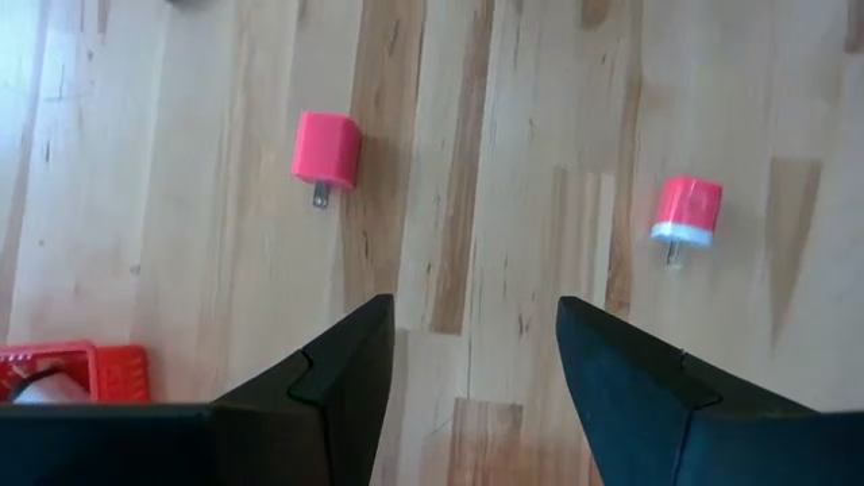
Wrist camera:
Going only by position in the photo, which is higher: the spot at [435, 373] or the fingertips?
The fingertips are higher in the photo.
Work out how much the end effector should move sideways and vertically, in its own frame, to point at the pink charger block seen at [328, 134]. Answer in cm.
To center the pink charger block seen at [328, 134] on the tool axis, the gripper moves 7.3 centimeters left and 3.0 centimeters up.
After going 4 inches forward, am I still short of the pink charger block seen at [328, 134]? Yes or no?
Yes
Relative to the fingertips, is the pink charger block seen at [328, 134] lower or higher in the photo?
The pink charger block seen at [328, 134] is higher in the photo.
